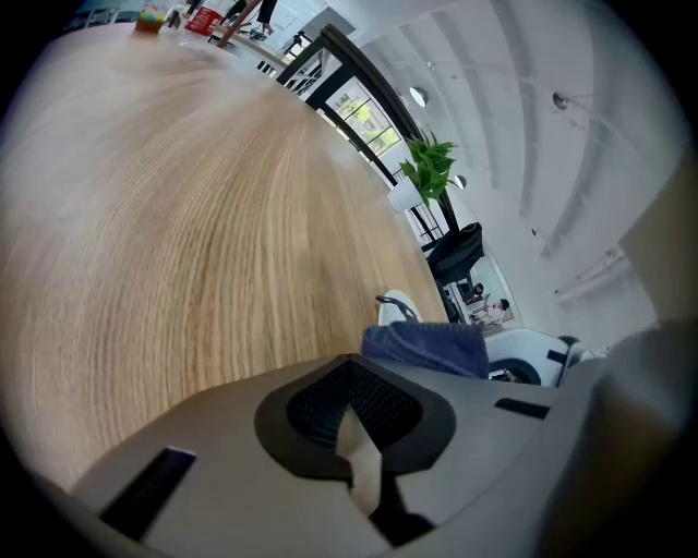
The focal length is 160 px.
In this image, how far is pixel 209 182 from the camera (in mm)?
79

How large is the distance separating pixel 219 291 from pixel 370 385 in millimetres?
93

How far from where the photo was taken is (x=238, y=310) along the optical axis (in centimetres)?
7.2

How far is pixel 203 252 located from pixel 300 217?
86 mm

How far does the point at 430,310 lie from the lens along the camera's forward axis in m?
0.358

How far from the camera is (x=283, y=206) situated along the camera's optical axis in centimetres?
12.4

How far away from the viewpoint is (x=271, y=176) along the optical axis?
4.96 inches

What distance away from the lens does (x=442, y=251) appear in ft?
3.720

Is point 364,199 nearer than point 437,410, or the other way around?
point 437,410

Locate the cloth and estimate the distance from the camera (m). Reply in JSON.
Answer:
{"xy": [426, 350], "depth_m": 0.084}

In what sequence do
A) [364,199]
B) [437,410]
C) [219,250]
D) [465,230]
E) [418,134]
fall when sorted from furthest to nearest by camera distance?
[465,230]
[418,134]
[364,199]
[219,250]
[437,410]

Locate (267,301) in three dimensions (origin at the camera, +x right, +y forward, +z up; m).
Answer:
(-0.044, 0.086, -0.014)

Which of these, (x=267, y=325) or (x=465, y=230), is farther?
(x=465, y=230)

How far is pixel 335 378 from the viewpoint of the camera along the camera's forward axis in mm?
87

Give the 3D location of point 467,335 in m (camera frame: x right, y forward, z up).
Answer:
(0.065, 0.076, -0.032)

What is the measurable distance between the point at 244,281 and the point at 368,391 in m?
0.092

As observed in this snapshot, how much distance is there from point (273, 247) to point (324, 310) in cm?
5.6

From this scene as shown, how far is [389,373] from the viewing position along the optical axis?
7.9cm
